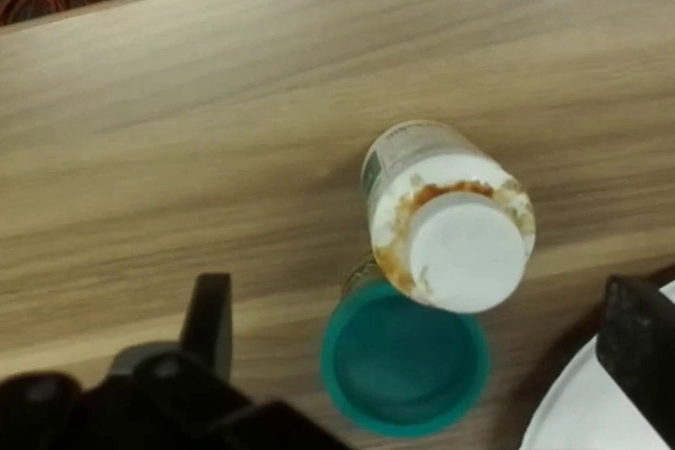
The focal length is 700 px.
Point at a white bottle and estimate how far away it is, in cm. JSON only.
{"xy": [451, 213], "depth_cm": 15.9}
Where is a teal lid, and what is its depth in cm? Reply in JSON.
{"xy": [404, 350], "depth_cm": 21.6}
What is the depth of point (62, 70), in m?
0.255
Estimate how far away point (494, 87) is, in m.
0.245
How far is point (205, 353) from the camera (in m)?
0.125
